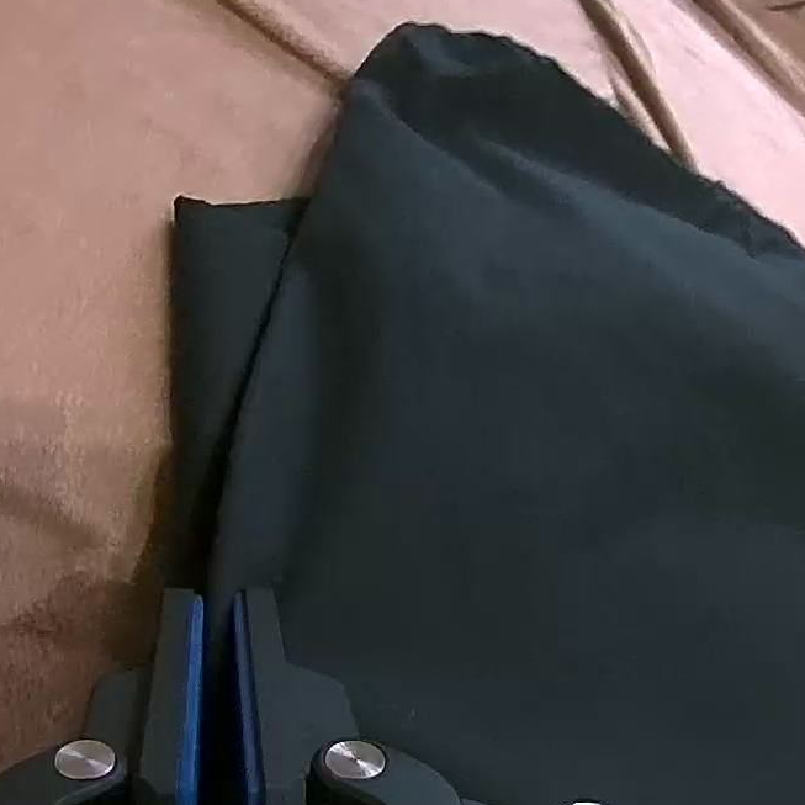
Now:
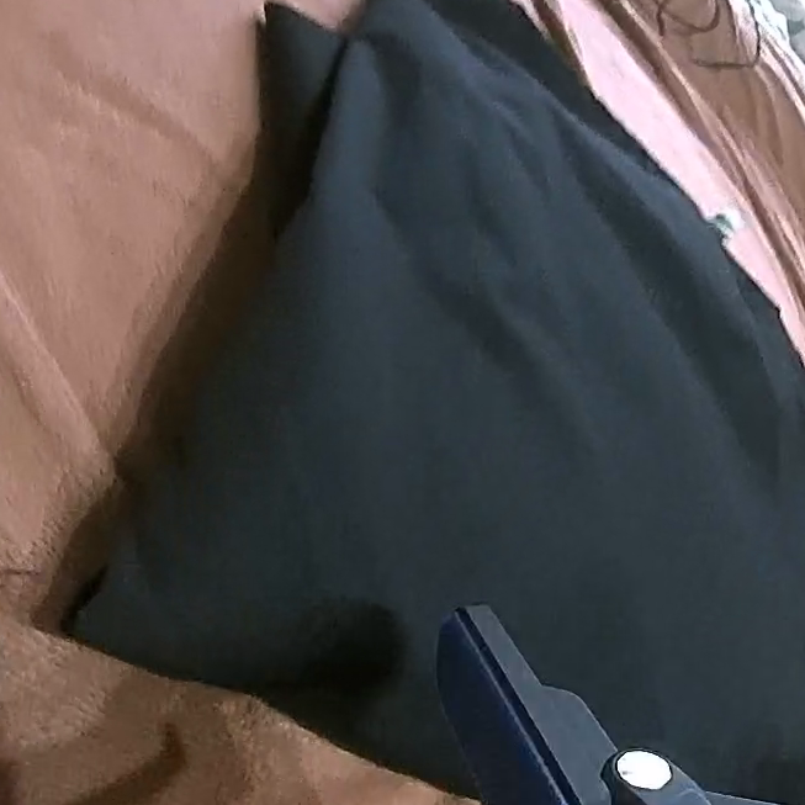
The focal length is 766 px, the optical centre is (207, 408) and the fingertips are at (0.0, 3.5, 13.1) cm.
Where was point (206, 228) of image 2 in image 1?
[94, 664]
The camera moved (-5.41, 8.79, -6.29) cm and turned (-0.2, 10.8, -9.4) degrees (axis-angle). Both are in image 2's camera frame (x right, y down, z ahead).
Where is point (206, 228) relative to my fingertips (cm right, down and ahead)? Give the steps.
Same point in image 1: (94, 664)
Lens distortion: small
Corrected for the turn = (94, 664) rotated by (0.2, -10.8, 9.4) degrees = (-102, 639)
Parallax in y = 639 - 228 = 411 px
Pixels from centre = 639 - 408 = 231 px
Depth = (focal length * move down - pixels from centre * move ahead) / parallax = (766 * 8.79 - 231 * (-6.29)) / 411 = (6733.14 - (-1452.99)) / 411 = 8186.13 / 411 = 19.9 cm
Right of the camera = (x - centre x) * depth / focal length = (206 - 207) * 19.9 / 766 = 0.0 cm
Down from the camera = (y - centre y) * depth / focal length = (228 - 408) * 19.9 / 766 = -4.7 cm
From the fingertips = (right, down, depth) - fingertips = (0.0, -4.7, 19.9) - (0.0, 3.5, 13.1) = (0.0, -8.2, 6.8) cm
Would closing now pinch that exact spot? no
